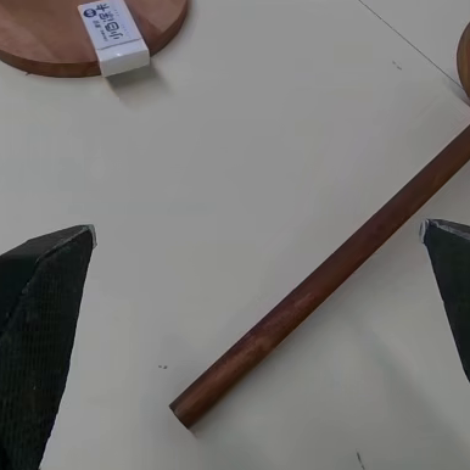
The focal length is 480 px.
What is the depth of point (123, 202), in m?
0.242
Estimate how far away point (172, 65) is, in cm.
29.5
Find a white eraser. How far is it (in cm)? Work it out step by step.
Position in the image: (117, 42)
Opposite edges: (93, 42), (136, 27)
Size in pixels = √((136 - 93)² + (42 - 27)²) = 46 px
Real size ≈ 2.7 cm
Distance from the camera = focal length × real size / size in pixels = 480 × 2.7 / 46 = 28.2 cm
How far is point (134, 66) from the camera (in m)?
0.275
